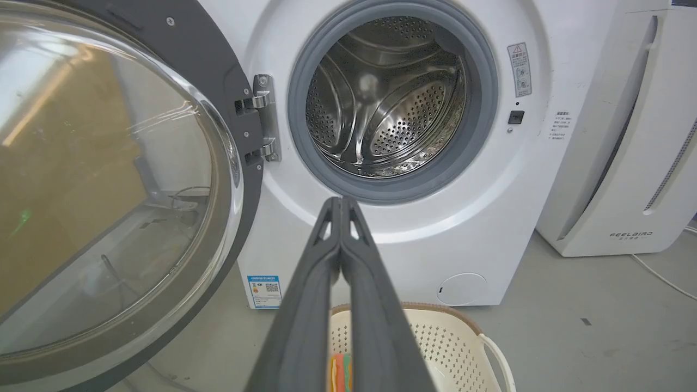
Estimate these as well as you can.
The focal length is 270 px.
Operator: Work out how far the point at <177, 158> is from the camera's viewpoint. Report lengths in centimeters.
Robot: Somewhere near 30.4 cm.
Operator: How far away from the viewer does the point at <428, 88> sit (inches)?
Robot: Depth: 27.7 in.
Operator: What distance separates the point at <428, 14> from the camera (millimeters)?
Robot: The depth is 359 mm.
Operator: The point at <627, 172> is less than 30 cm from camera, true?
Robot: No.
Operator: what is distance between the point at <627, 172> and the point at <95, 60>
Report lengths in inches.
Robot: Looks like 40.0 in.
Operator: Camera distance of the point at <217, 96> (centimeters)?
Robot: That's 31.4 cm.
